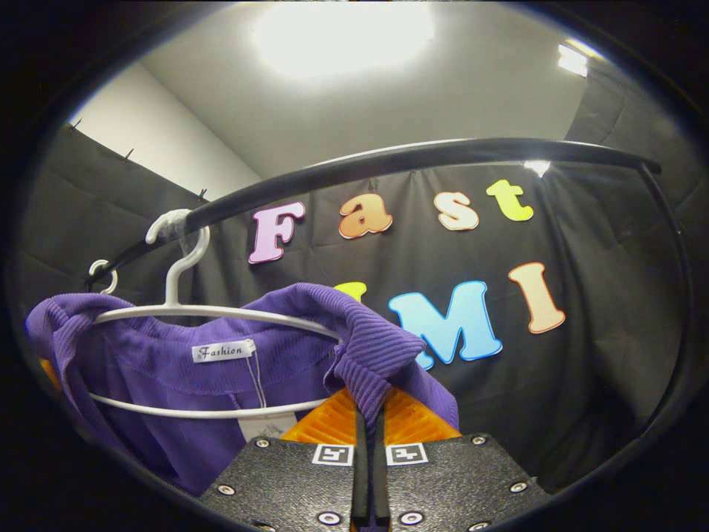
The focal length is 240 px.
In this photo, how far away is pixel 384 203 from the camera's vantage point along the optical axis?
1015mm

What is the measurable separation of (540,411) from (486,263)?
2.361 ft

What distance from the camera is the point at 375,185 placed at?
3.527 ft

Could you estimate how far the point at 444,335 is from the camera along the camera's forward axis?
2.368ft

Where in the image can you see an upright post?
[687,295]

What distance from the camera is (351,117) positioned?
5.845 ft

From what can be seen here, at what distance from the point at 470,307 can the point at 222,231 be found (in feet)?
3.906

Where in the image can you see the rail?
(411,158)

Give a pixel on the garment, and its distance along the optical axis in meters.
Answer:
(190,369), 0.127 meters

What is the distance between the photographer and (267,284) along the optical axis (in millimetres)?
935

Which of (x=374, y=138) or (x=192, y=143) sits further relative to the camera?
(x=374, y=138)

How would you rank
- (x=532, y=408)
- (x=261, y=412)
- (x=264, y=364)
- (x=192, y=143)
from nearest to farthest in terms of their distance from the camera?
(x=261, y=412)
(x=264, y=364)
(x=532, y=408)
(x=192, y=143)

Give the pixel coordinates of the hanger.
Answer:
(213,313)

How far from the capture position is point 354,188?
1091 millimetres

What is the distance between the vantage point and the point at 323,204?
107.5 centimetres

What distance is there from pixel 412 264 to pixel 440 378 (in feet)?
1.564

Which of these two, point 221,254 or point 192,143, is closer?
point 221,254

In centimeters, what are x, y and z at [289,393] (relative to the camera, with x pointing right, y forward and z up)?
(-5.0, 14.6, -10.6)

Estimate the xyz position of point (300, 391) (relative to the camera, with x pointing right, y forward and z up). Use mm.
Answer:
(-41, 148, -104)

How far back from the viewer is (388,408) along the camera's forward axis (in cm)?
9.6

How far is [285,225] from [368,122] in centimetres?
163.7
